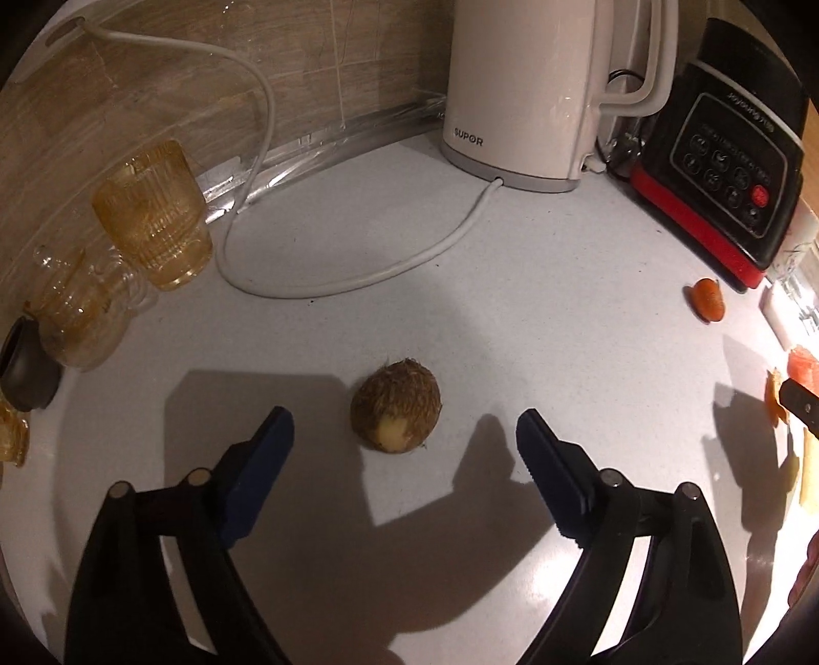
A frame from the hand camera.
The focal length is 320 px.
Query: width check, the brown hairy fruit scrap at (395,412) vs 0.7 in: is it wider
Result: yes
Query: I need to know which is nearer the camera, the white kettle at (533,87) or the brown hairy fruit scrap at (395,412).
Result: The brown hairy fruit scrap is nearer the lens.
